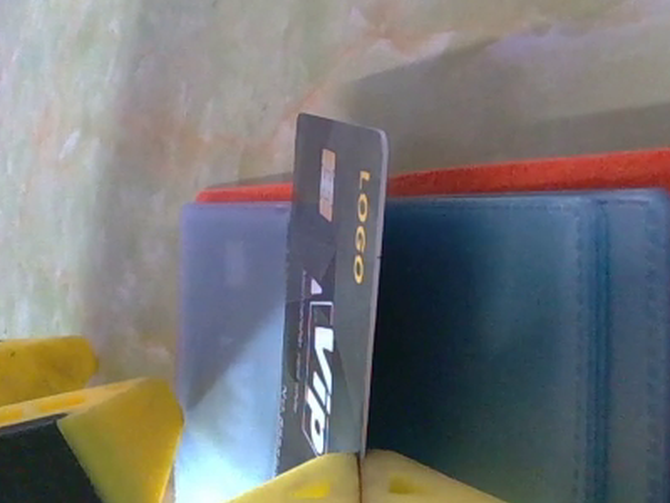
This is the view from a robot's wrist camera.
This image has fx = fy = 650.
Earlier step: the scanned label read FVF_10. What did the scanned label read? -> FVF_10
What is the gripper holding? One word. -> Card
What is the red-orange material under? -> The red-orange material is under the clear plastic sleeves.
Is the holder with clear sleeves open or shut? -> Open
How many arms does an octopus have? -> An octopus has eight arms.
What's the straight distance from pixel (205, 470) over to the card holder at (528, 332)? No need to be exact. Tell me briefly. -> About 0.12 m apart.
